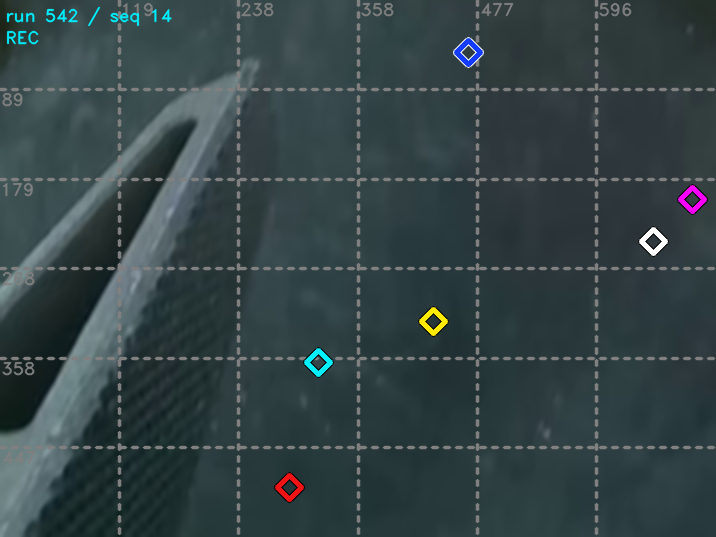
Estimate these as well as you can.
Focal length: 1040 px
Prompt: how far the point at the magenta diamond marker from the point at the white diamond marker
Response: 1.5 cm

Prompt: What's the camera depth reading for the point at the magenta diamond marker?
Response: 26.6 cm

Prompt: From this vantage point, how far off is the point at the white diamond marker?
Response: 26.8 cm

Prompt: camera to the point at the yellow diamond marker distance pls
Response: 28.2 cm

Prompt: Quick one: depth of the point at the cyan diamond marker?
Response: 29.0 cm

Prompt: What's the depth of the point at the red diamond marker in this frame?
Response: 28.6 cm

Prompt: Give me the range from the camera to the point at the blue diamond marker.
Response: 29.1 cm

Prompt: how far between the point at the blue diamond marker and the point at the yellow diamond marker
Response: 7.6 cm

